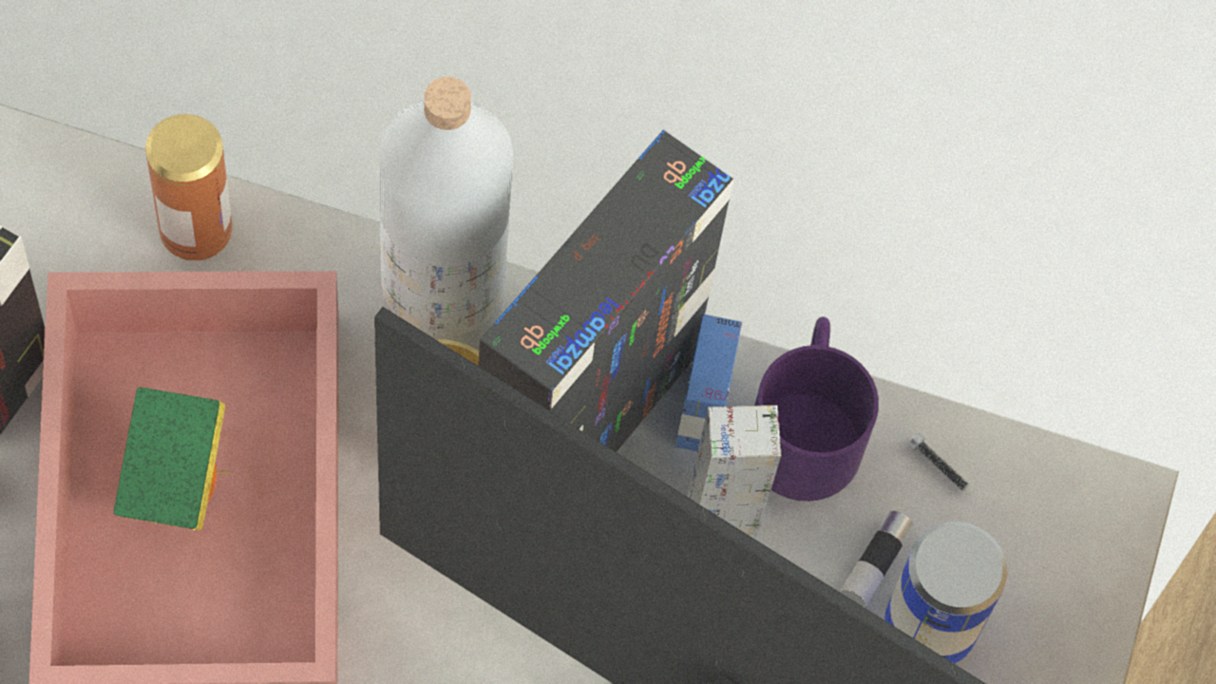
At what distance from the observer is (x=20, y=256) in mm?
2005

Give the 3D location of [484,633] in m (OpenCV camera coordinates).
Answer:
(-0.085, 0.202, 2.109)

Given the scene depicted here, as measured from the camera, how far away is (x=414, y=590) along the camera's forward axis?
6.950 feet

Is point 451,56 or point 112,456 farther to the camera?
point 451,56

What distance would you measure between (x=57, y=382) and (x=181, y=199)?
15.4 cm

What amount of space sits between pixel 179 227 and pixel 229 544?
0.229m

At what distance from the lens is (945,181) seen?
9.879 feet

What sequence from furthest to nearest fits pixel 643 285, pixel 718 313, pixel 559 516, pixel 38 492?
1. pixel 718 313
2. pixel 38 492
3. pixel 643 285
4. pixel 559 516

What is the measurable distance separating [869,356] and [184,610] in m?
1.006

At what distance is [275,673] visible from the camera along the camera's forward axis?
201.0cm

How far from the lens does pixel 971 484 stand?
7.139ft

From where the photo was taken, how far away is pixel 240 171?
296.9 cm

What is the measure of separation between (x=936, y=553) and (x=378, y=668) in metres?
0.392

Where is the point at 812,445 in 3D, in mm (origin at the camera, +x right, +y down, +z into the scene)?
(146, 74, 2177)

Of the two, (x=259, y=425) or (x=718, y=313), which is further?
(x=718, y=313)

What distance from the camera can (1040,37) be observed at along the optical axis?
121.47 inches

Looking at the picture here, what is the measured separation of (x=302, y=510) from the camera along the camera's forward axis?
213.4 centimetres
